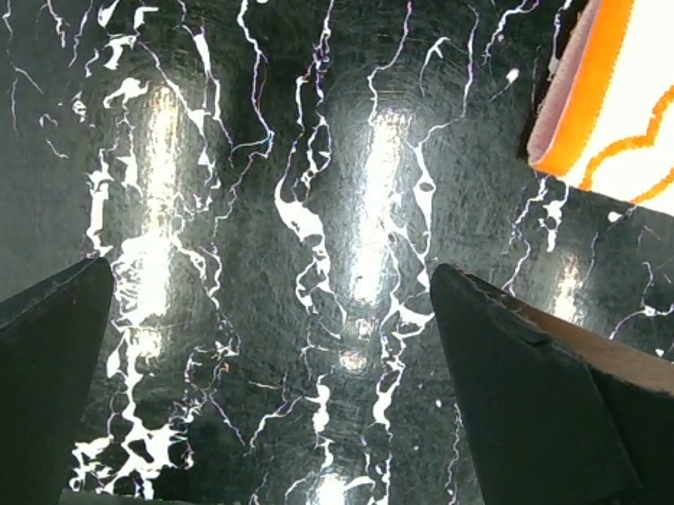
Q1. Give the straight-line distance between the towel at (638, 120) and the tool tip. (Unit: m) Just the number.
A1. 0.201

